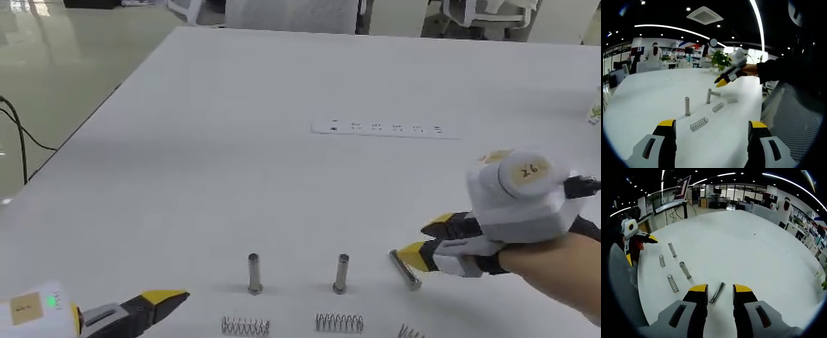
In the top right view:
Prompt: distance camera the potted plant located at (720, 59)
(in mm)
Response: Its depth is about 891 mm.

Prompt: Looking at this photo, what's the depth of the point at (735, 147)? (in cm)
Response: Around 11.7 cm.

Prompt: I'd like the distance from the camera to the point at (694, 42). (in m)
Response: It's about 4.514 m away.

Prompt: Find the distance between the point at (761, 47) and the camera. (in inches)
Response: It's 139.9 in away.

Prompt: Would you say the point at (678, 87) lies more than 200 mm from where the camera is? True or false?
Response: true

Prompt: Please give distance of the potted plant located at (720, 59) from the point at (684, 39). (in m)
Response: Straight line: 4.691 m.

